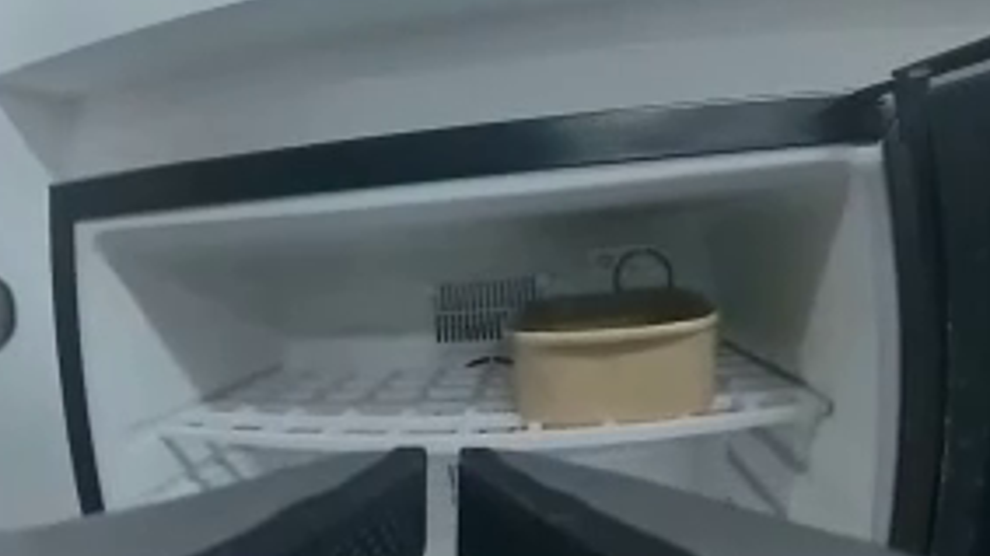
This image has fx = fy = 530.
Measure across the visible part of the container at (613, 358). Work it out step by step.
Actual size ≈ 9.8 cm
Opposite edges: (513, 363), (715, 349)
Apparent size = sqrt((715 - 513)^2 + (363 - 349)^2) = 202 px
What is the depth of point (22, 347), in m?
0.651
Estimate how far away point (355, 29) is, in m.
0.689
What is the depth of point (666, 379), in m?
0.228
